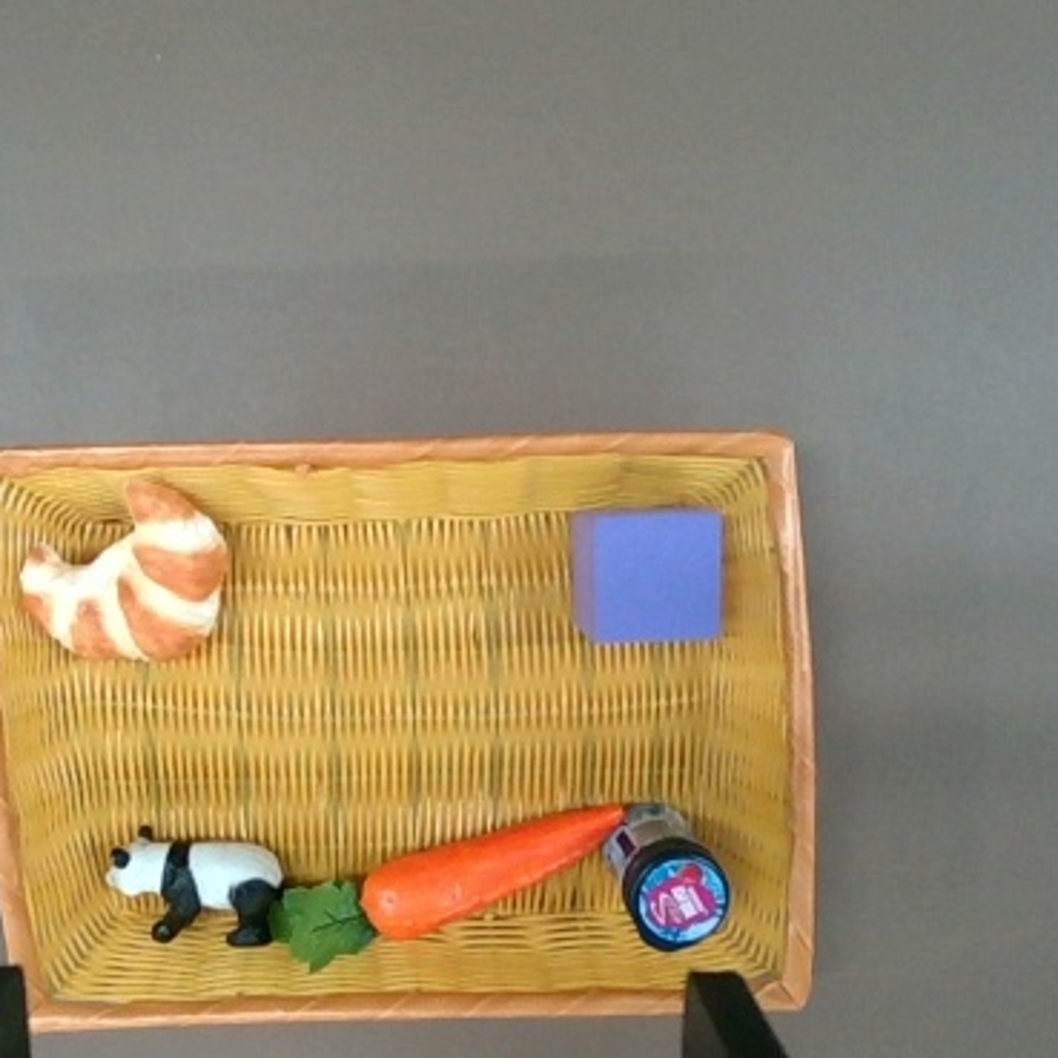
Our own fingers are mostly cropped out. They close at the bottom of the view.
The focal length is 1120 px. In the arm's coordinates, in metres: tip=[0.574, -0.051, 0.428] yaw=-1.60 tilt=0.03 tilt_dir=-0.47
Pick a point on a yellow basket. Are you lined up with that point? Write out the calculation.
Yellow basket: pixel (385, 706)
Going straight down, the gripper lands at: (397, 684)
Gap right in the image ≈ -0.007 m
Gap up in the image ≈ -0.012 m
Image right, in the arm's axes = (cos(yaw), sin(yaw)) = (cos(-1.60), sin(-1.60)) = (-0.029, -1.000)
Image up, in the arm's axes = (-sin(yaw), cos(yaw)) = (1.000, -0.029)
Move = gap right * image right + gap up * image up = -0.007 * (-0.029, -1.000) + (-0.012) * (1.000, -0.029) = (-0.012, 0.007) m
New position = tip + move = (0.574, -0.051) + (-0.012, 0.007) = (0.562, -0.044) m
Length of the move = sqrt((-0.012)^2 + 0.007^2) = 0.014 m
Lined up (within 0.02 m)? 0.014 < 0.02, so yes
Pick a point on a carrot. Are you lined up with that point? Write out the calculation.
Carrot: pixel (491, 870)
Going straight down, the gripper lands at: (397, 684)
Gap right in the image ≈ 0.047 m
Gap up in the image ≈ -0.094 m
Image right, in the arm's axes = (cos(yaw), sin(yaw)) = (cos(-1.60), sin(-1.60)) = (-0.029, -1.000)
Image up, in the arm's axes = (-sin(yaw), cos(yaw)) = (1.000, -0.029)
Move = gap right * image right + gap up * image up = 0.047 * (-0.029, -1.000) + (-0.094) * (1.000, -0.029) = (-0.095, -0.044) m
New position = tip + move = (0.574, -0.051) + (-0.095, -0.044) = (0.479, -0.095) m
Length of the move = sqrt((-0.095)^2 + (-0.044)^2) = 0.105 m
Lined up (within 0.02 m)? 0.105 >= 0.02, so no
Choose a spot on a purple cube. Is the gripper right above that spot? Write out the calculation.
Purple cube: pixel (649, 572)
Going straight down, the gripper lands at: (397, 684)
Gap right in the image ≈ 0.121 m
Gap up in the image ≈ 0.059 m
Image right, in the arm's axes = (cos(yaw), sin(yaw)) = (cos(-1.60), sin(-1.60)) = (-0.029, -1.000)
Image up, in the arm's axes = (-sin(yaw), cos(yaw)) = (1.000, -0.029)
Move = gap right * image right + gap up * image up = 0.121 * (-0.029, -1.000) + 0.059 * (1.000, -0.029) = (0.055, -0.123) m
New position = tip + move = (0.574, -0.051) + (0.055, -0.123) = (0.629, -0.174) m
Length of the move = sqrt(0.055^2 + (-0.123)^2) = 0.135 m
Lined up (within 0.02 m)? 0.135 >= 0.02, so no
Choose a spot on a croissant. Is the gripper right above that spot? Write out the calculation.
Croissant: pixel (130, 572)
Going straight down, the gripper lands at: (397, 684)
Gap right in the image ≈ -0.127 m
Gap up in the image ≈ 0.062 m
Image right, in the arm's axes = (cos(yaw), sin(yaw)) = (cos(-1.60), sin(-1.60)) = (-0.029, -1.000)
Image up, in the arm's axes = (-sin(yaw), cos(yaw)) = (1.000, -0.029)
Move = gap right * image right + gap up * image up = -0.127 * (-0.029, -1.000) + 0.062 * (1.000, -0.029) = (0.066, 0.125) m
New position = tip + move = (0.574, -0.051) + (0.066, 0.125) = (0.640, 0.074) m
Length of the move = sqrt(0.066^2 + 0.125^2) = 0.141 m
Lined up (within 0.02 m)? 0.141 >= 0.02, so no
